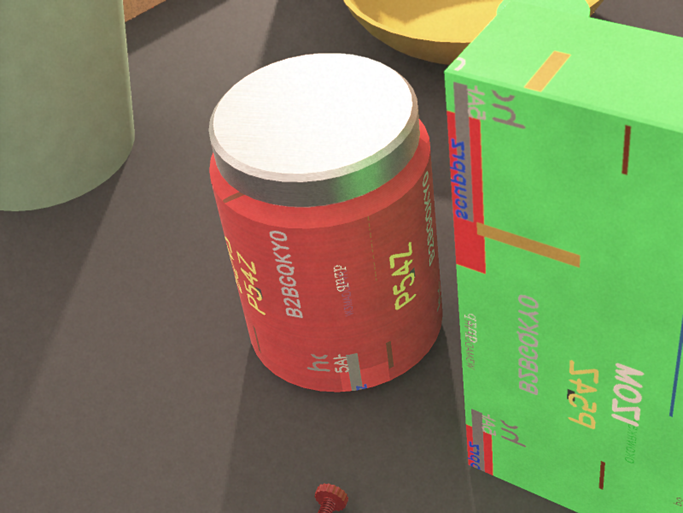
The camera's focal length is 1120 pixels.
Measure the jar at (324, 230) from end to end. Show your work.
Real size ~ 13.0 cm
Edges: (311, 55), (337, 391)
Apparent size = sqrt((337 - 311)**2 + (391 - 55)**2) = 337 px
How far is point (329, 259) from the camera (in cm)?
39.4
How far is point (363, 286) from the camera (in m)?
0.41
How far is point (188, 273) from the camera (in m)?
0.51
